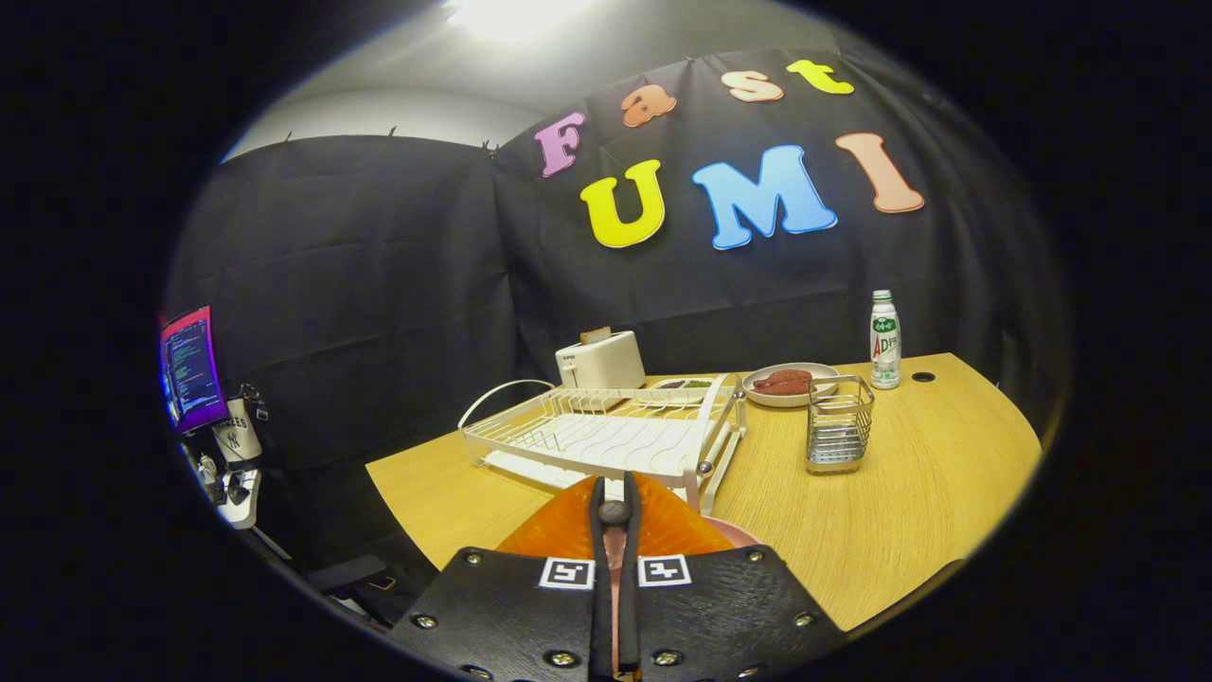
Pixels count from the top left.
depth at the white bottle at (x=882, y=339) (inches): 15.4
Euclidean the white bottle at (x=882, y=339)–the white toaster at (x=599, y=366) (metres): 0.564
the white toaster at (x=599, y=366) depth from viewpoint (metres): 0.654
